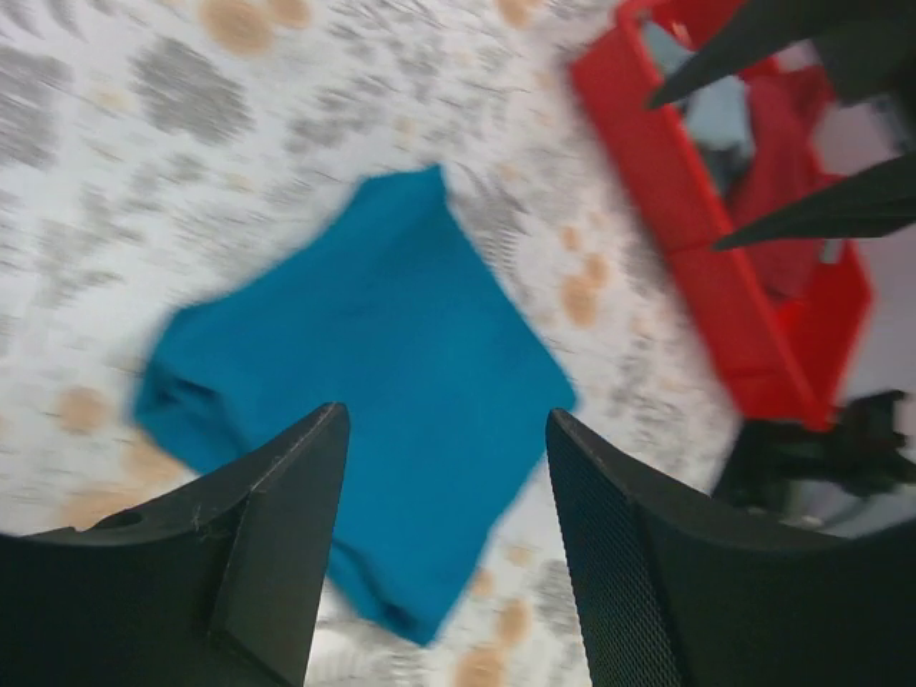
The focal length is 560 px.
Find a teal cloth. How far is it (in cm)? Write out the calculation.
Position in the image: (387, 318)
Edges: (264, 276), (517, 490)
Size in pixels = √((517 − 264)² + (490 − 276)²) = 331 px
Physical size ≈ 20.8 cm
Distance = focal length × physical size ÷ size in pixels = 560 × 20.8 ÷ 331 = 35.2 cm
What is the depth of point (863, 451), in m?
0.509
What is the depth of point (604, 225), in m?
0.513
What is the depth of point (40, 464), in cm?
24.0
